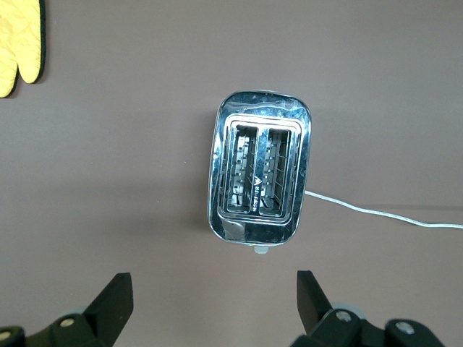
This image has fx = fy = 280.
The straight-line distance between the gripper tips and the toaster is 30.0 cm.
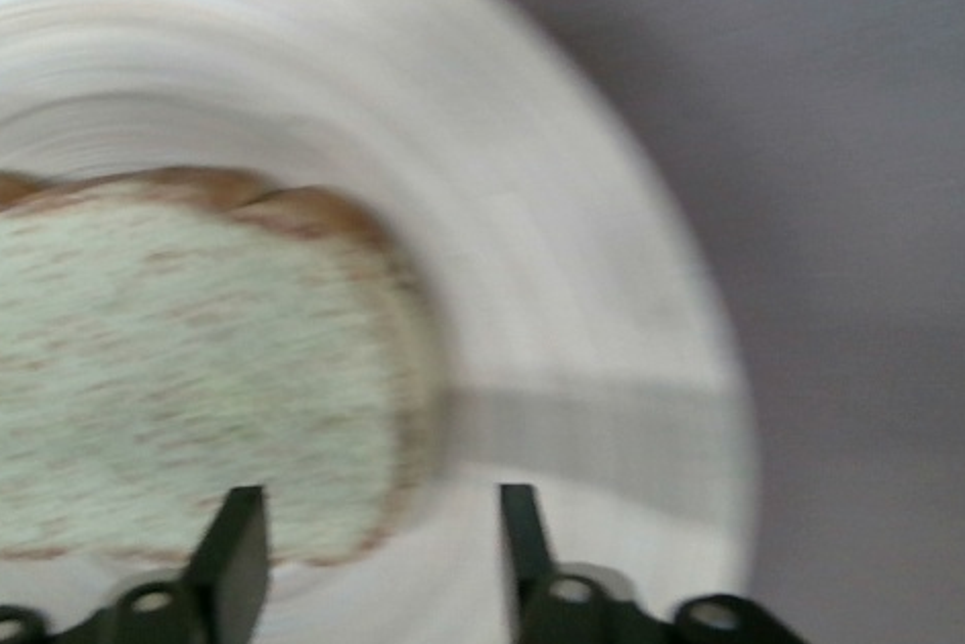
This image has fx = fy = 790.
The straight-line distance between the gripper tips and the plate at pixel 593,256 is 7.3 cm.
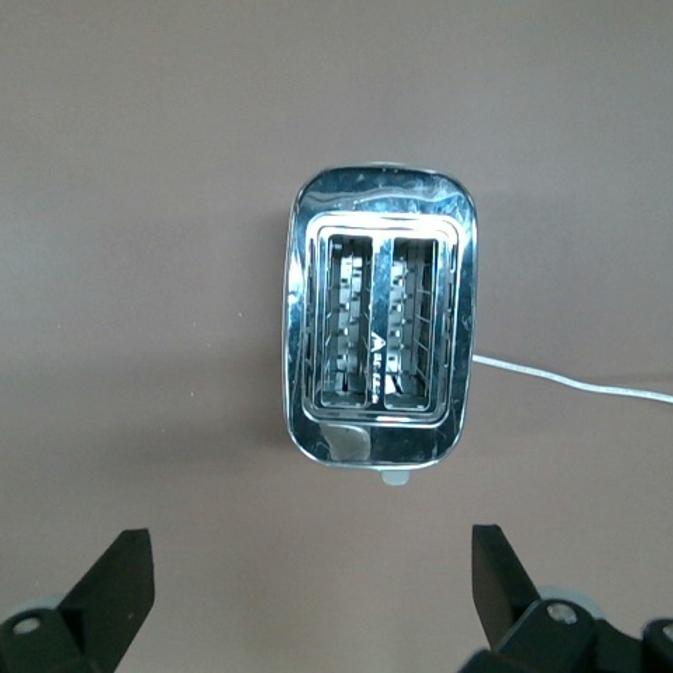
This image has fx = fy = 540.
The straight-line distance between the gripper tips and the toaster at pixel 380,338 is 29.1 cm.
